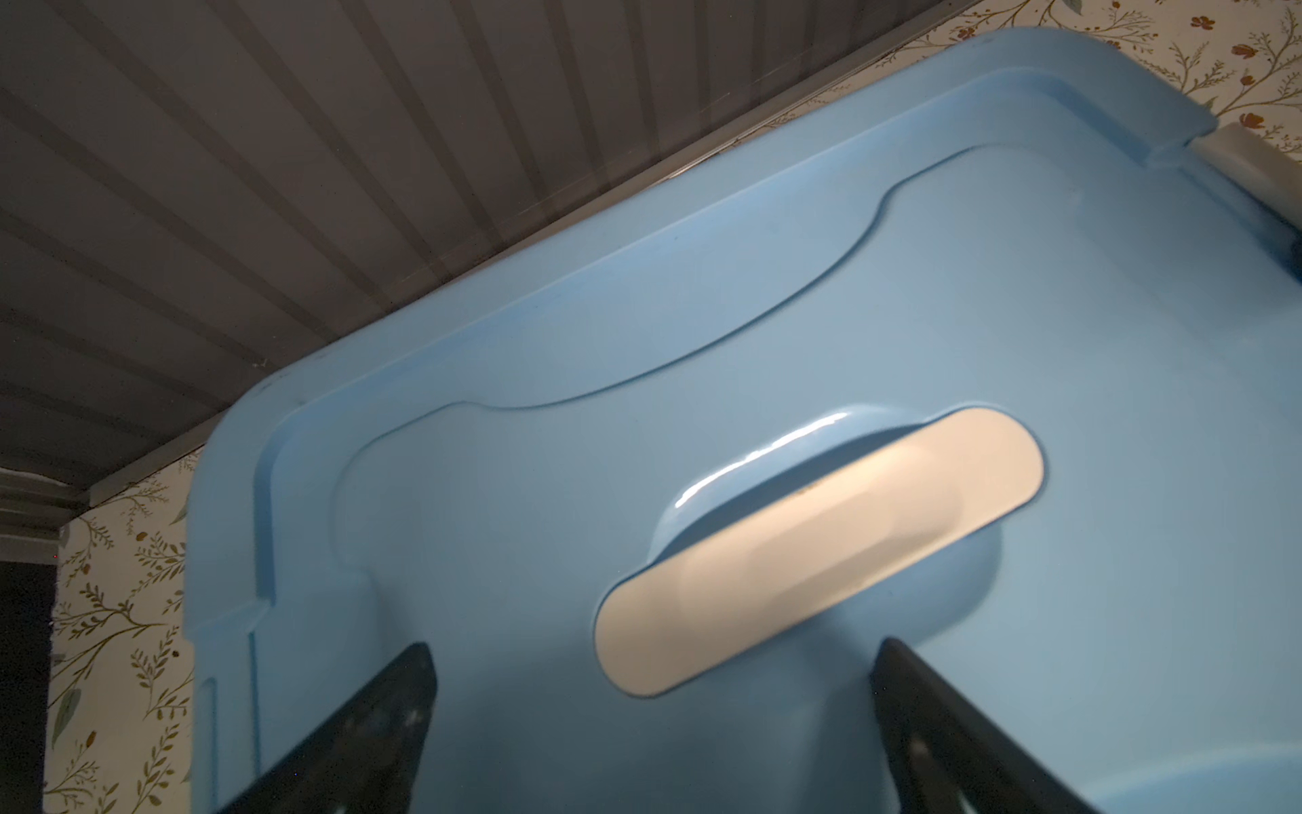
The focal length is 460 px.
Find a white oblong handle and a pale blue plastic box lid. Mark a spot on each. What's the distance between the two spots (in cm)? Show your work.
White oblong handle: at (942, 481), depth: about 10.9 cm
Pale blue plastic box lid: at (978, 239), depth: about 13.4 cm
Difference across the image: about 6.8 cm
Depth difference = 13.4 - 10.9 = 2.5 cm
Distance = sqrt(difference across the image^2 + depth difference^2) = sqrt(6.8^2 + 2.5^2) = 7.2 cm
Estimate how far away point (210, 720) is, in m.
0.12
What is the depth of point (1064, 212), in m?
0.13
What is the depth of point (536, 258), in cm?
15.3
